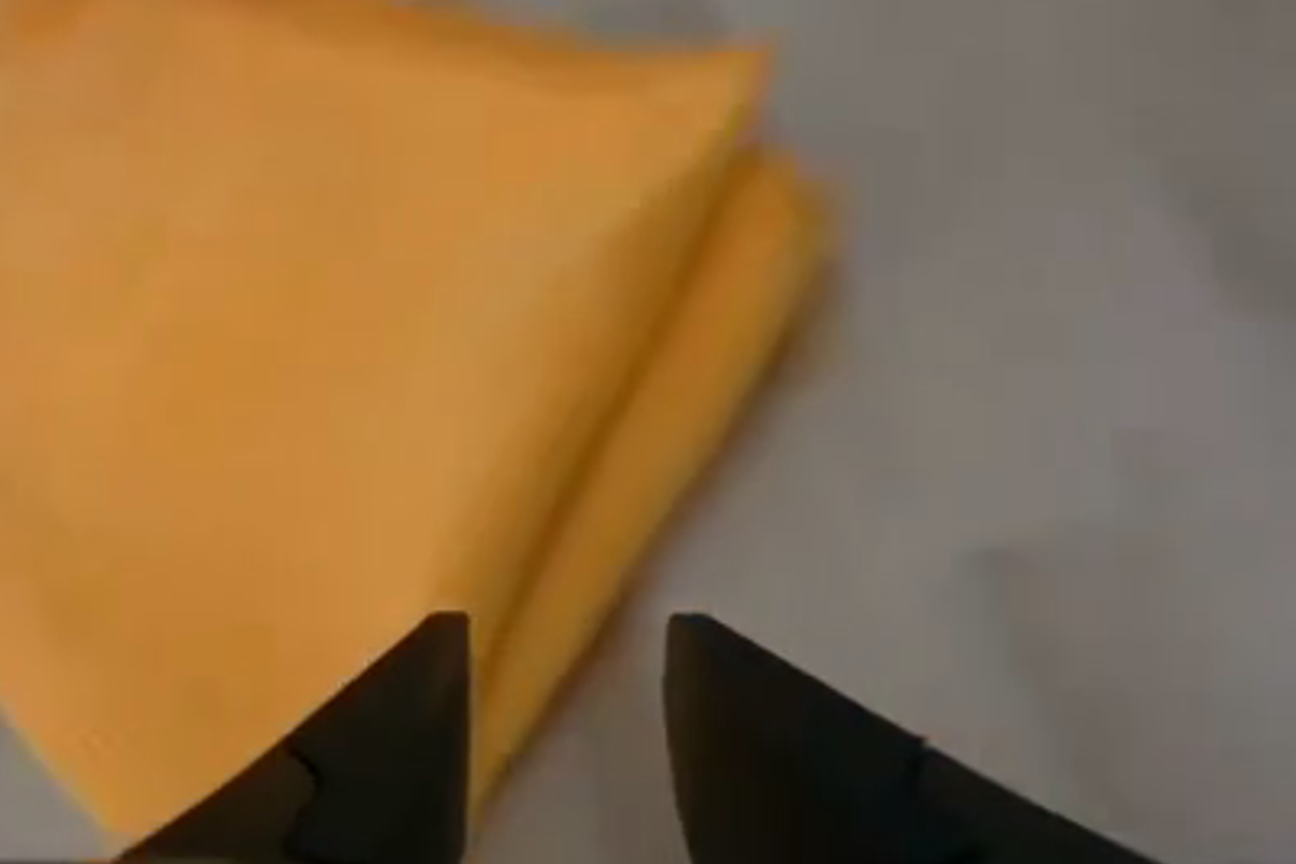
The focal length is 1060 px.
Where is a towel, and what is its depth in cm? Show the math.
Location: (248, 365)
Edges: (12, 718), (443, 4)
Size in pixels = sqrt((443 - 12)^2 + (718 - 4)^2) = 834 px
True size: about 15.1 cm
Depth = focal length * true size / size in pixels = 1060 * 15.1 / 834 = 19.2 cm
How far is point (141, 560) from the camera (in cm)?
17.9
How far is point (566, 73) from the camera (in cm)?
17.7
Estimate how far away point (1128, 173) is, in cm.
16.3
